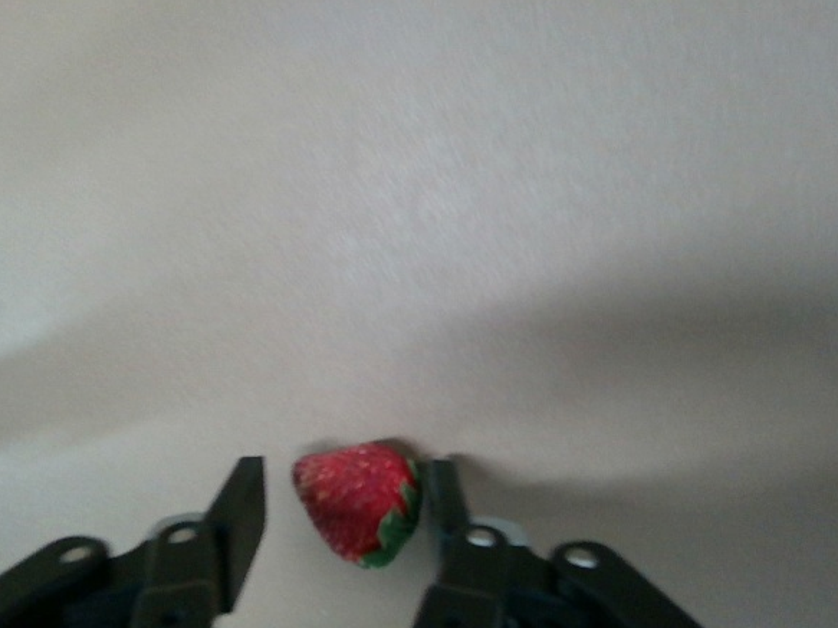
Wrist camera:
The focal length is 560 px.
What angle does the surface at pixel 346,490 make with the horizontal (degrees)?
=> 24 deg.
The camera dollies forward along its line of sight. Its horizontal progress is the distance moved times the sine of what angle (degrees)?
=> 17 deg.
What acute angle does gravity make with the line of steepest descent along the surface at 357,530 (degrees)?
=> 85 deg.
